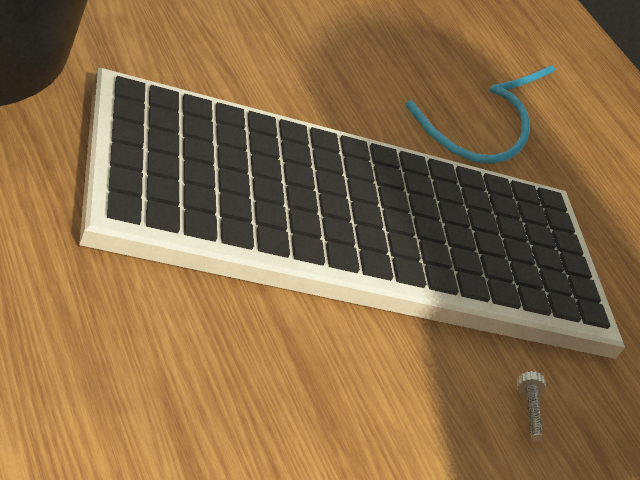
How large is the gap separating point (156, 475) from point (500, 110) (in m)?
0.42

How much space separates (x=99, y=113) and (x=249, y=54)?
0.493 ft

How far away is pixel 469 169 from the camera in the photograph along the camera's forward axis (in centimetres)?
68.0

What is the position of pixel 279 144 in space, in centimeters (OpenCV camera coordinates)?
(-2.3, -5.3, 62.8)

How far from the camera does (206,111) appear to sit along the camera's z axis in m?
0.62

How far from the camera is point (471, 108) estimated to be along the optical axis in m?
0.77

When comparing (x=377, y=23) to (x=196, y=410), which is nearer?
(x=196, y=410)

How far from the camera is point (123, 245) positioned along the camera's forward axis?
1.748 ft

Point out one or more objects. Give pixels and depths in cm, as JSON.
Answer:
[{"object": "bolt", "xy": [531, 391], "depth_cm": 56.9}]

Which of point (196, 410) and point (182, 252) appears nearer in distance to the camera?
point (196, 410)

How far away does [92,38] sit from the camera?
2.152ft

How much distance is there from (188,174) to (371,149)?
129 mm

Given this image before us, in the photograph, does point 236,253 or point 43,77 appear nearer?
point 236,253

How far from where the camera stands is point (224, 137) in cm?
60.8

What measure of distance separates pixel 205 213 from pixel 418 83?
0.849 feet

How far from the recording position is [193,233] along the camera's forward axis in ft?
1.79

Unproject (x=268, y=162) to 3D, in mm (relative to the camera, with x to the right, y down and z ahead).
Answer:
(-28, -42, 607)

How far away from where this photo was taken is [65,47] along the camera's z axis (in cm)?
60.0
